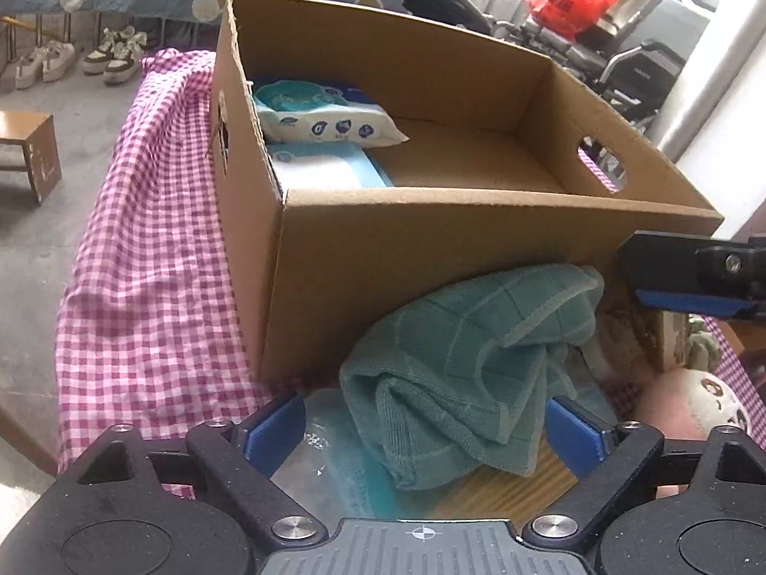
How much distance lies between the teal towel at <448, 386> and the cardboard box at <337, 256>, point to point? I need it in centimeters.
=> Just about 7.0 centimeters.
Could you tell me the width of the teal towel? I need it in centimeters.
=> 8.1 centimeters or so.
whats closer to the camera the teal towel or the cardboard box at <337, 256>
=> Looks like the cardboard box.
